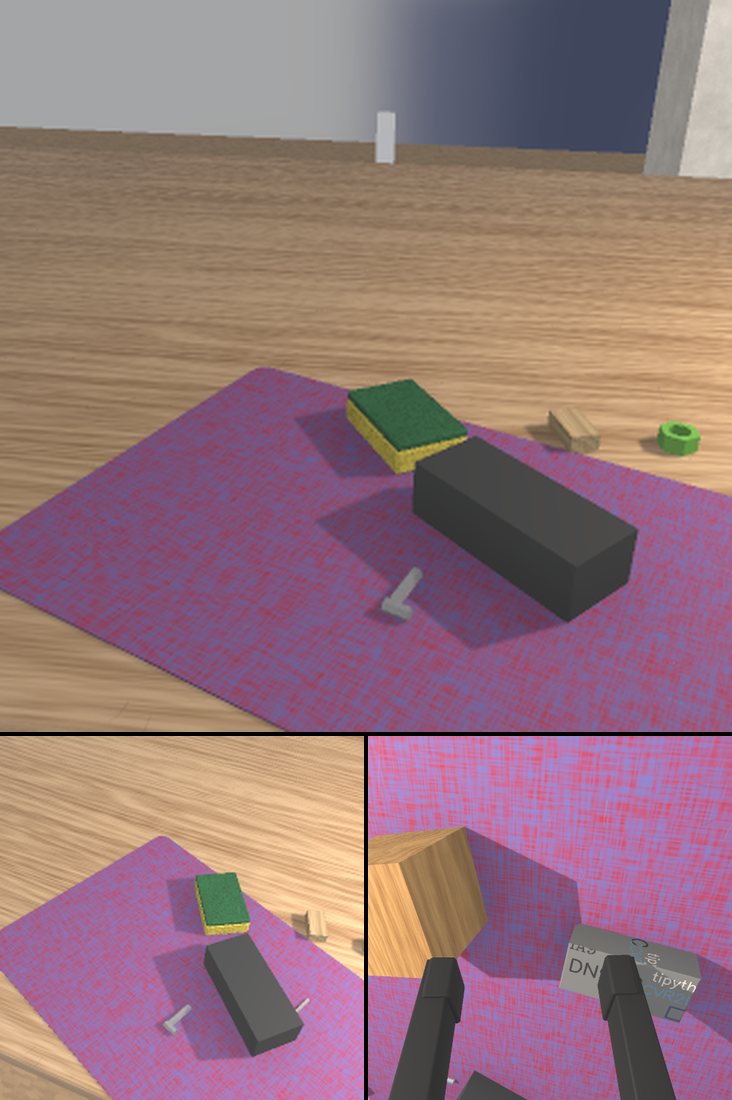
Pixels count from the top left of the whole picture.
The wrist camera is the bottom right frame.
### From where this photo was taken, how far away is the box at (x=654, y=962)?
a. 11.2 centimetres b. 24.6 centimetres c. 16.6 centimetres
c. 16.6 centimetres

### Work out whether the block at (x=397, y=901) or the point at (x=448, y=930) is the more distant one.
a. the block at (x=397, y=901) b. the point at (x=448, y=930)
b. the point at (x=448, y=930)

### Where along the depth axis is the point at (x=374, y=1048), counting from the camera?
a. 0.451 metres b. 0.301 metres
b. 0.301 metres

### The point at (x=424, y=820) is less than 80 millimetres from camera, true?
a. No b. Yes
a. No

